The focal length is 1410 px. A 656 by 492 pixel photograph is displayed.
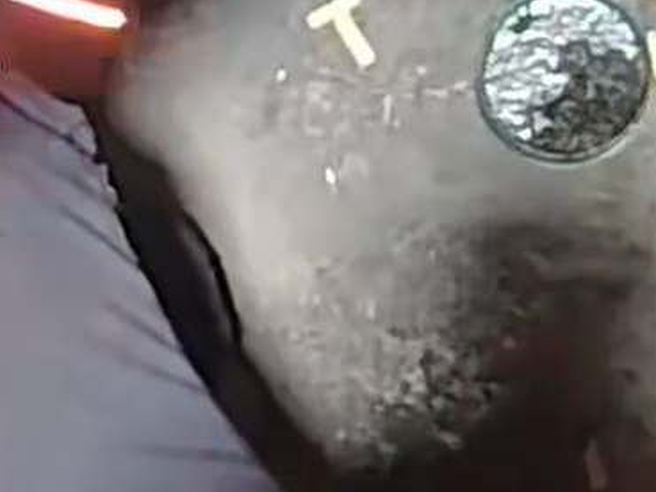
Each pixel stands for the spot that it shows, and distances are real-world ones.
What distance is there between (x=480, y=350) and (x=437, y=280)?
0.05m

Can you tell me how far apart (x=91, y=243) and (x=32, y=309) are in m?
0.04

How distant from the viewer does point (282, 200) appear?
0.84 metres

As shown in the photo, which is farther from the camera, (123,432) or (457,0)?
(457,0)

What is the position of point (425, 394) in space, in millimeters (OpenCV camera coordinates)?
(57, 88, 827)

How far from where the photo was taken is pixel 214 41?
0.85 m

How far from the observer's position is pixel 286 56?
841 millimetres

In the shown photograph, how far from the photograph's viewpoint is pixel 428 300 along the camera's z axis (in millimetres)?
825

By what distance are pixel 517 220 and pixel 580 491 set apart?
0.16 meters

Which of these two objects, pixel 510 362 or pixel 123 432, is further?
pixel 510 362

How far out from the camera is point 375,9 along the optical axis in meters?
0.83

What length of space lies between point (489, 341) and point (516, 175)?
0.10 metres

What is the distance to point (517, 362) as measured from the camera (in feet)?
2.68

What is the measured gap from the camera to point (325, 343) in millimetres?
833

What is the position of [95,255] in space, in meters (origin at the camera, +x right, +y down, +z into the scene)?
(-0.073, 0.003, 0.449)

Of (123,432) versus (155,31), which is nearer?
(123,432)

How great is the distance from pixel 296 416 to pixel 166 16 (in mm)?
250

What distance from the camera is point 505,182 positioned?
2.683 ft

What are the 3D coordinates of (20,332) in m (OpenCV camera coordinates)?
(-0.089, 0.025, 0.416)

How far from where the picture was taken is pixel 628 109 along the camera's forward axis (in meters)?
0.78

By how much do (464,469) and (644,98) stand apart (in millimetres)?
237
